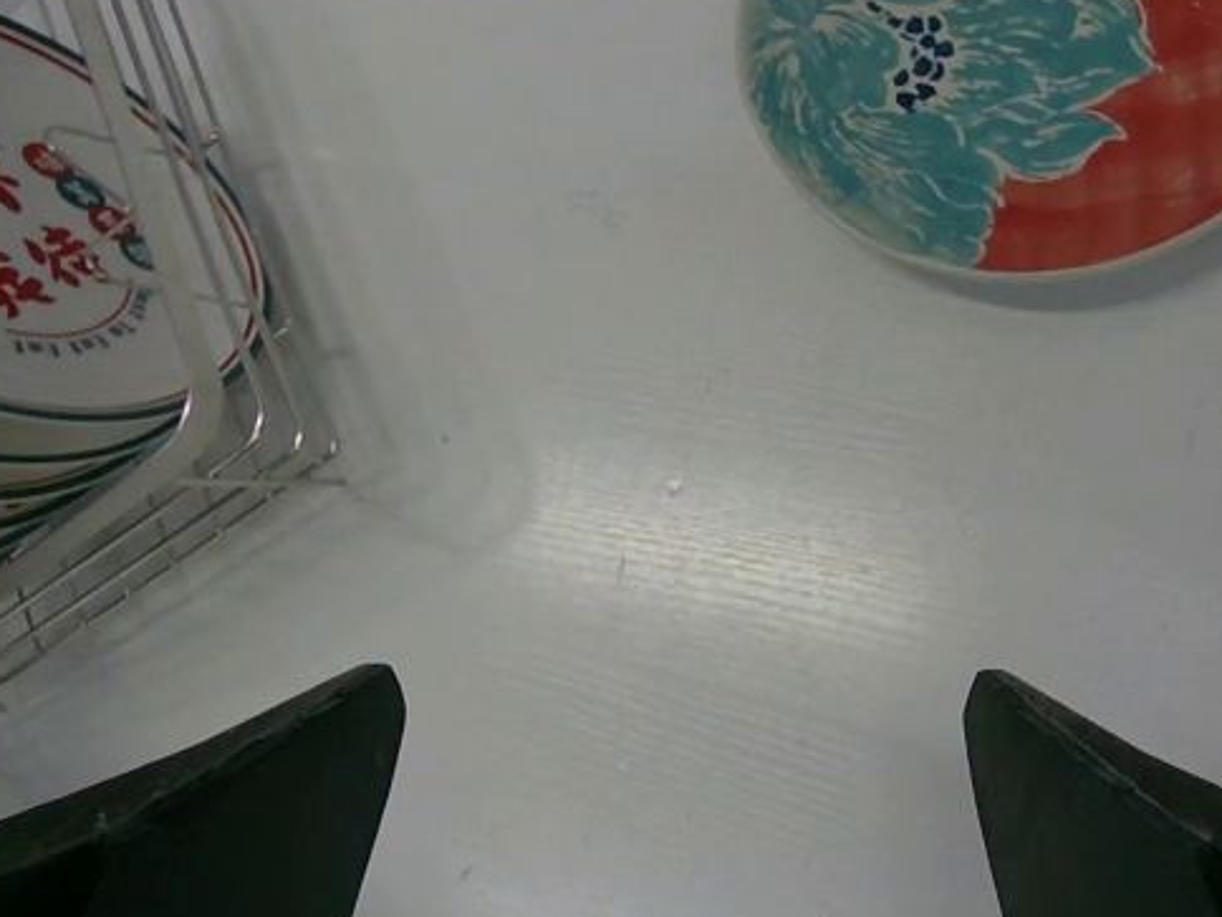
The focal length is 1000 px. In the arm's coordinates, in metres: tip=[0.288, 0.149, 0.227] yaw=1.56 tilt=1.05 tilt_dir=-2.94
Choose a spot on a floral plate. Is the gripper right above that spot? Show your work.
Floral plate: pixel (1074, 92)
Spot straight below the gripper: (920, 698)
Error right in the image ≈ 0.061 m
Error up in the image ≈ 0.197 m
Image right, in the arm's axes = (cos(yaw), sin(yaw)) = (cos(1.56), sin(1.56)) = (0.011, 1.000)
Image up, in the arm's axes = (-sin(yaw), cos(yaw)) = (-1.000, 0.011)
Move = error right × image right + error up × image up = 0.061 × (0.011, 1.000) + 0.197 × (-1.000, 0.011) = (-0.196, 0.063) m
New position = tip + move = (0.288, 0.149) + (-0.196, 0.063) = (0.092, 0.212) m
Length of the move = √((-0.196)² + 0.063²) = 0.206 m
Lined up (within 0.02 m)? 0.206 ≥ 0.02, so no
